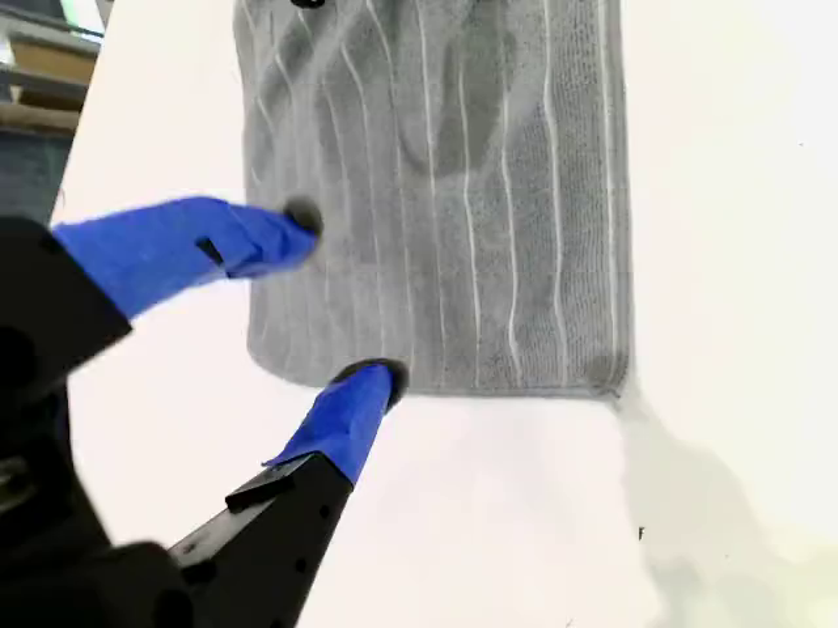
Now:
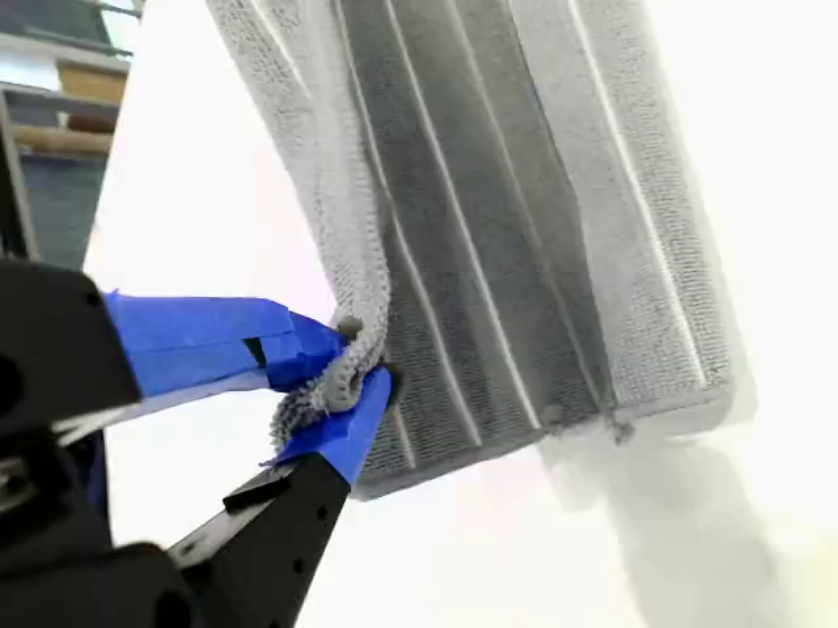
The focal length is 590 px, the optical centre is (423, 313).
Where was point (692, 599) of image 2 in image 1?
[490, 419]
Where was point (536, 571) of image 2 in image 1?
[403, 421]
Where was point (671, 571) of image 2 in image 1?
[480, 404]
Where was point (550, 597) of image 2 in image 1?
[412, 437]
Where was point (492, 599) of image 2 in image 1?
[376, 447]
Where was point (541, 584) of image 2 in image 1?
[406, 429]
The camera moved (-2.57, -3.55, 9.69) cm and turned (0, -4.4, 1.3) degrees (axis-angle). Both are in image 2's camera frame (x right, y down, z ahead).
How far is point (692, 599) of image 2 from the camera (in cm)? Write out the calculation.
Same point in image 1: (490, 419)
Lens distortion: small
With the camera's turn undone = (490, 419) rotated by (0, 4.4, -1.3) degrees = (539, 418)
Disparity in y = 418 − 599 = -181 px
Pixels from centre = 418 − 313 = 105 px
Depth = (focal length × move down − pixels from centre × move ahead) / disparity = (590 × (-3.55) − 105 × 9.69) / (-181) = (-2094.5 − 1017.45) / (-181) = -3111.95 / (-181) = 17.2 cm
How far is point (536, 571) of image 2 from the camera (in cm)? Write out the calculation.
Same point in image 1: (403, 421)
Lens distortion: small
With the camera's turn undone = (403, 421) rotated by (0, 4.4, -1.3) degrees = (451, 421)
Disparity in y = 421 − 571 = -150 px
Pixels from centre = 421 − 313 = 108 px
Depth = (focal length × move down − pixels from centre × move ahead) / disparity = (590 × (-3.55) − 108 × 9.69) / (-150) = (-2094.5 − 1046.52) / (-150) = -3141.02 / (-150) = 20.9 cm
